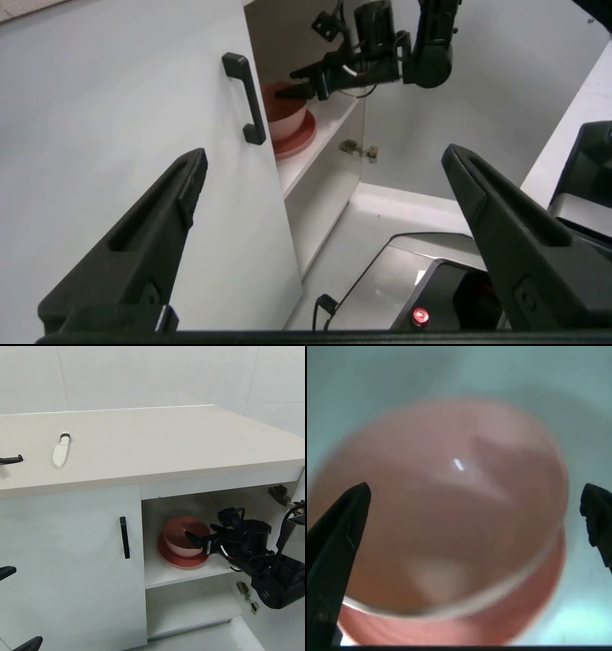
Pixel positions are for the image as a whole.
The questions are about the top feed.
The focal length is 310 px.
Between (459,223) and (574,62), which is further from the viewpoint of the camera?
(459,223)

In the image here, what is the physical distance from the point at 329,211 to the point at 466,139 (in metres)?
0.37

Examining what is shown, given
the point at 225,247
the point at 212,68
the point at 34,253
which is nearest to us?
the point at 34,253

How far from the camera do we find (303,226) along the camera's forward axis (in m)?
0.78

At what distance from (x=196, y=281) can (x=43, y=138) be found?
20.2 centimetres

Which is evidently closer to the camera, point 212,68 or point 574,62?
point 212,68

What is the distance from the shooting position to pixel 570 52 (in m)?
0.54

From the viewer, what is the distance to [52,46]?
0.522ft

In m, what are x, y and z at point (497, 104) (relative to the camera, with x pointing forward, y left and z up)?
(0.630, -0.394, 0.147)

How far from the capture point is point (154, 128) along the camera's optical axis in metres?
0.23

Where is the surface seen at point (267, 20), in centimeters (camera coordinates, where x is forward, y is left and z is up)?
(70.1, 8.1, 35.1)

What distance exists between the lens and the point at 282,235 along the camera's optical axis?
1.643 feet

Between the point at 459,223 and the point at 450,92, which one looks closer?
the point at 450,92

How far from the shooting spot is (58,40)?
161mm

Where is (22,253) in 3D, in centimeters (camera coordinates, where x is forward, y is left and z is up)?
(17.6, 15.7, -4.3)

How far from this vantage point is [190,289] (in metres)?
0.31

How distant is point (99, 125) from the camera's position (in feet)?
0.63

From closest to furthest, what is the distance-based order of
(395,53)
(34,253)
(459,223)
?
(34,253) < (395,53) < (459,223)

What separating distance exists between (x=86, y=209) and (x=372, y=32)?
429mm

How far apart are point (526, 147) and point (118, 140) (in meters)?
0.77

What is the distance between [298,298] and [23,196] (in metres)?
0.57

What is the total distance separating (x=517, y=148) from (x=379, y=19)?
455 millimetres

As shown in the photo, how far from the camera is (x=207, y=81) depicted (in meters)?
0.26
